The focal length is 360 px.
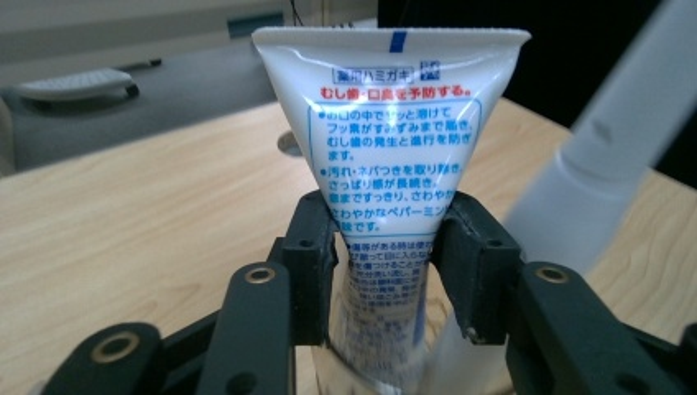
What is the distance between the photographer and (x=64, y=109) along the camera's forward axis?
1398 millimetres

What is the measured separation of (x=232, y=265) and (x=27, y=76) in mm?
1141

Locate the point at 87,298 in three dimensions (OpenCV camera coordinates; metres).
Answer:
(-0.157, 0.061, 0.213)

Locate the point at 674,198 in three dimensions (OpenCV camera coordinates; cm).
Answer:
(27.4, 0.0, 29.7)

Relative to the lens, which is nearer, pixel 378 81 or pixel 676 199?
pixel 378 81

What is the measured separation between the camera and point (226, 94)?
5.040ft

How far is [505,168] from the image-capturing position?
12.62 inches

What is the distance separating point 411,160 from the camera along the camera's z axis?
0.280 feet

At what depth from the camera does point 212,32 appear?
1.144 meters

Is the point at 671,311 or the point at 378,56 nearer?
the point at 378,56

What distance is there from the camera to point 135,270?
0.229 m

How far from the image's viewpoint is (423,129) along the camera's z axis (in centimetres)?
8.3

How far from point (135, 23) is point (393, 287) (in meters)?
1.231

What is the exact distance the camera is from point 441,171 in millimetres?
87

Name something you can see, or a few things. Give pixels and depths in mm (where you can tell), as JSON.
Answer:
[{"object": "white stick-like handle", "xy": [609, 148]}, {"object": "white toothpaste tube", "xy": [390, 122], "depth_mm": 82}]

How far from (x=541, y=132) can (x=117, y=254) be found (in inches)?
15.44

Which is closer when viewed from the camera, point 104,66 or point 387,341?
point 387,341

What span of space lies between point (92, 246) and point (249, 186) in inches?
4.49
